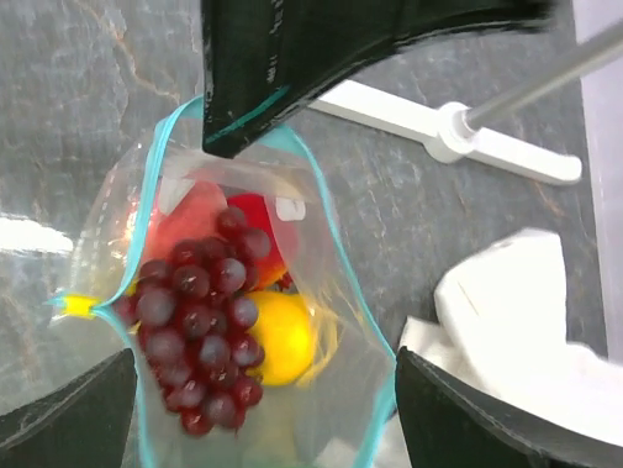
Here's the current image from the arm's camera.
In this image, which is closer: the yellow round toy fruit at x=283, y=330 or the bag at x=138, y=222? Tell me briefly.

The bag is nearer the lens.

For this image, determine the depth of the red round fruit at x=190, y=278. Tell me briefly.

It's 26.2 centimeters away.

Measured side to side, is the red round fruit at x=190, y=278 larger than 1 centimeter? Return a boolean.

true

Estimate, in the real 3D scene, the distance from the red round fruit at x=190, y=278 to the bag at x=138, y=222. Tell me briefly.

It comes to 6.9 centimeters.

